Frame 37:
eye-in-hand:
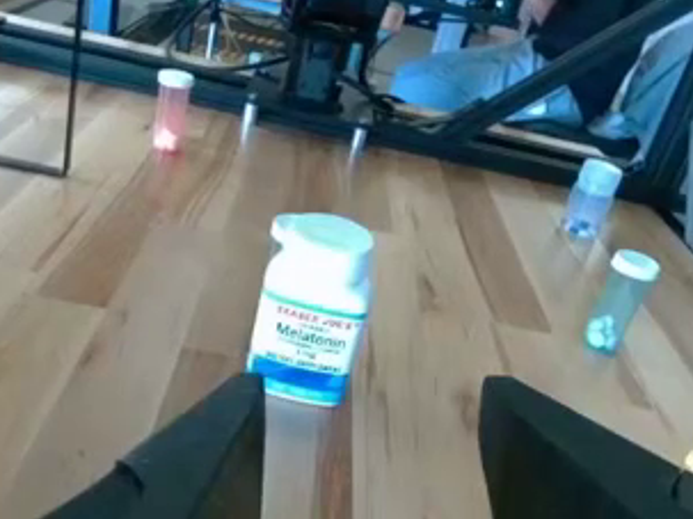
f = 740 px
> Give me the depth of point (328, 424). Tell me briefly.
Point (328, 424) appears at a camera distance of 34.7 cm.
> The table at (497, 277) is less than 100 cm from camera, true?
Yes.
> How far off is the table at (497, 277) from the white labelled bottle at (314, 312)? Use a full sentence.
Taking depth into account, the white labelled bottle at (314, 312) and the table at (497, 277) are 23.9 cm apart.
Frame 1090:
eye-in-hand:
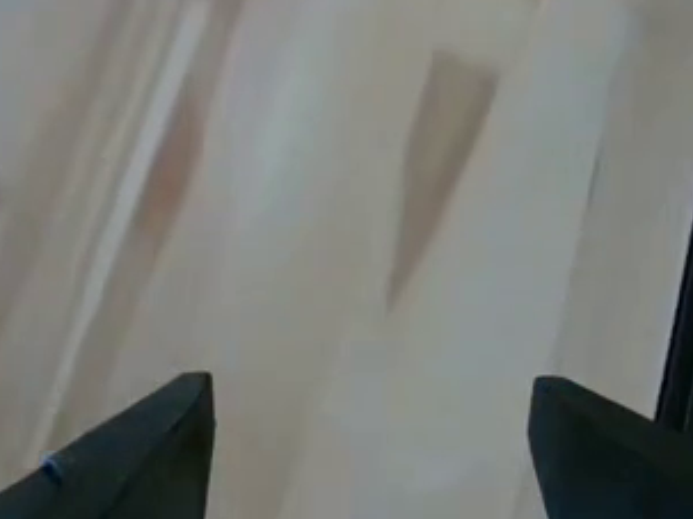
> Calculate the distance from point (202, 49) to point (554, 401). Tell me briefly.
From point (202, 49) to point (554, 401) it is 24.4 cm.
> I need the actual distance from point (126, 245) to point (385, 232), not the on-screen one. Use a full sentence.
A straight line from point (126, 245) to point (385, 232) would be 10.3 cm long.
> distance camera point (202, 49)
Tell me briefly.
The range from the camera to point (202, 49) is 30.2 cm.
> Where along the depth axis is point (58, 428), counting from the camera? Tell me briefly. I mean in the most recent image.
The range from the camera to point (58, 428) is 26.3 cm.
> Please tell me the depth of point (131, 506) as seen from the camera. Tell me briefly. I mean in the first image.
Point (131, 506) sits 6.4 cm from the camera.
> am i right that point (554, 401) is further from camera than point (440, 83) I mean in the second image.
No.
